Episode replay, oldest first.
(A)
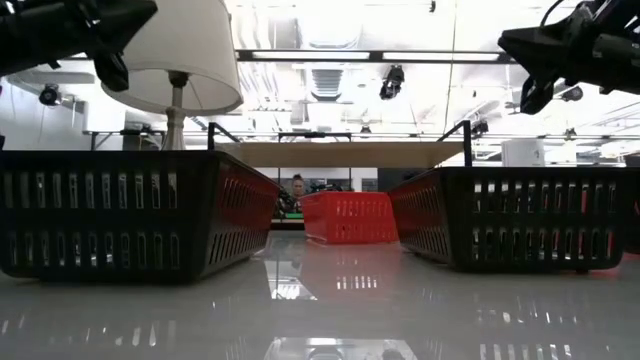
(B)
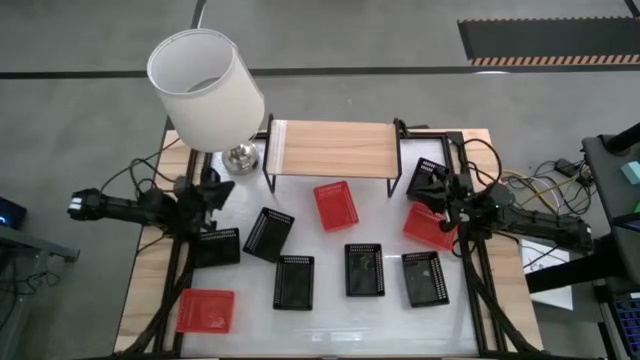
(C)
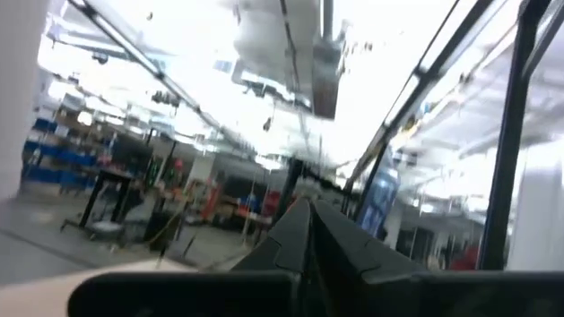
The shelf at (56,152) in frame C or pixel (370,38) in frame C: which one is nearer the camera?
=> It looks like pixel (370,38) in frame C is nearer.
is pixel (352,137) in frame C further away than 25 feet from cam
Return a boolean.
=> False
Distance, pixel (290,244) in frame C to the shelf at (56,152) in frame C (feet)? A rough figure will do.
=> Roughly 17 feet in a straight line.
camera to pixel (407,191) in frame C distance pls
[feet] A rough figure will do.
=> Roughly 14 feet from the viewpoint.
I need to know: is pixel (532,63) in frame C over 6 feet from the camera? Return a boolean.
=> False
